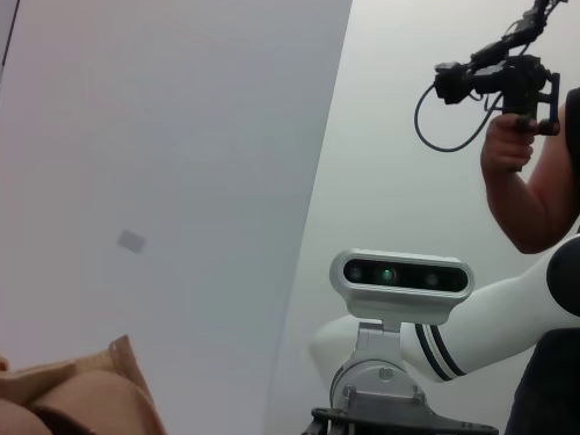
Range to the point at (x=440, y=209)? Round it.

about 177 centimetres

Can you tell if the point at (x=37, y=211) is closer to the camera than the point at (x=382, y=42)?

yes

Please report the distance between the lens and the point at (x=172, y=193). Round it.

about 84 centimetres

